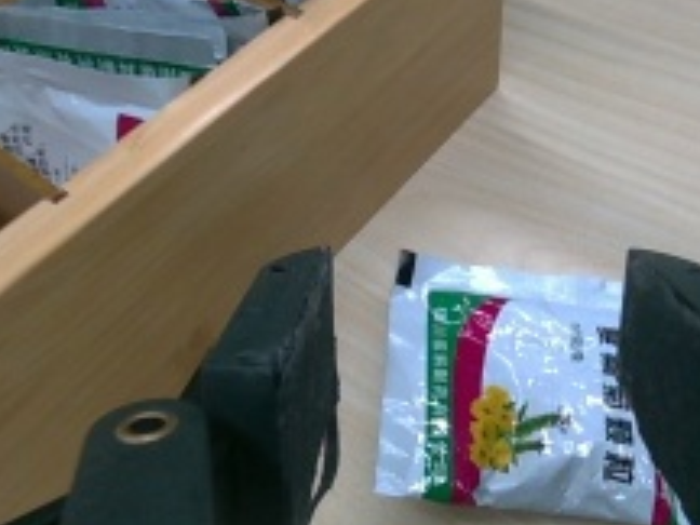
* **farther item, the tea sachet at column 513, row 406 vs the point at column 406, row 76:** the point at column 406, row 76
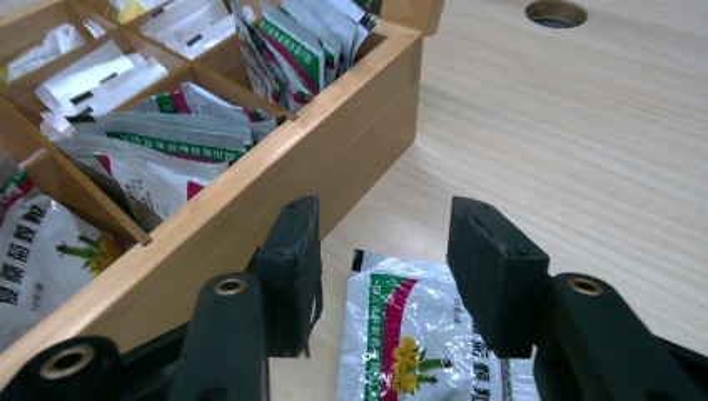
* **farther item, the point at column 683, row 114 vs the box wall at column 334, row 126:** the point at column 683, row 114
